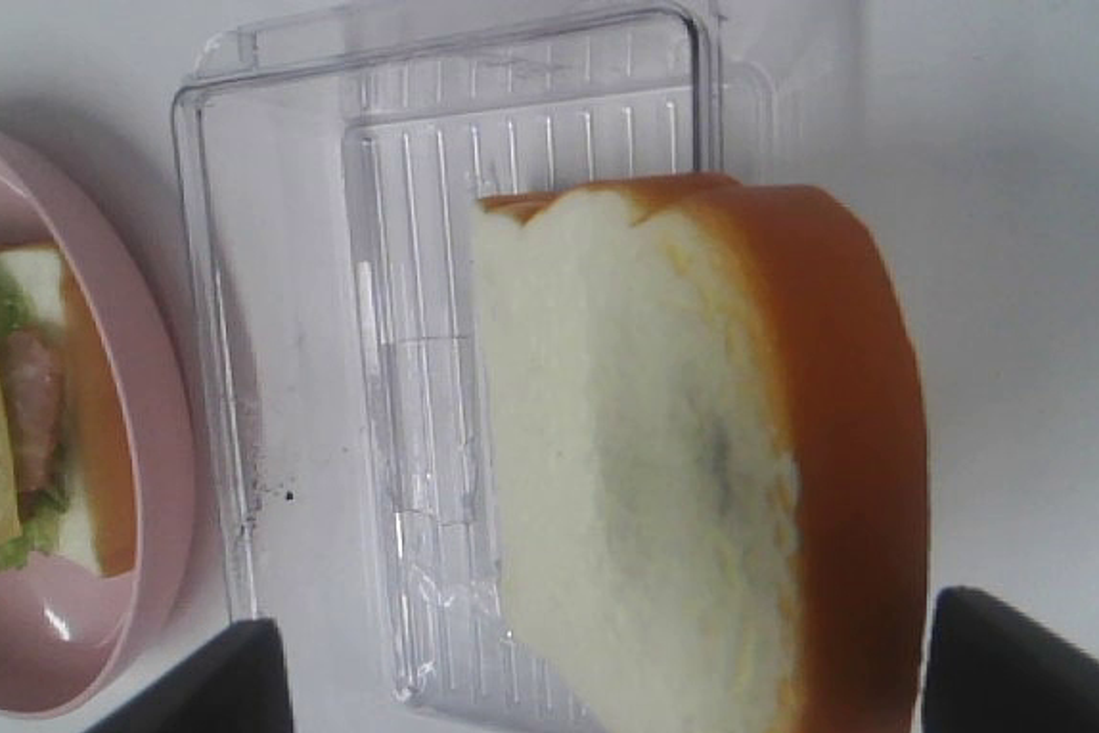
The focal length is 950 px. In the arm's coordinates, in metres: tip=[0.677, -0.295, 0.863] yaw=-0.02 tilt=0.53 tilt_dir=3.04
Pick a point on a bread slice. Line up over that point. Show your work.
Bread slice: at (630, 534)
Going straight down, the gripper lands at: (713, 551)
Error right in the image ≈ -0.021 m
Error up in the image ≈ -0.007 m
Image right, in the arm's axes = (cos(yaw), sin(yaw)) = (cos(-0.02), sin(-0.02)) = (1.000, -0.020)
Image up, in the arm's axes = (-sin(yaw), cos(yaw)) = (0.020, 1.000)
Move = error right * image right + error up * image up = -0.021 * (1.000, -0.020) + (-0.007) * (0.020, 1.000) = (-0.021, -0.007) m
Goal = tip + move = (0.677, -0.295) + (-0.021, -0.007) = (0.656, -0.302) m
Length of the move = sqrt((-0.021)^2 + (-0.007)^2) = 0.022 m
Lined up to begin with (within 0.02 m)? 0.022 >= 0.02, so no
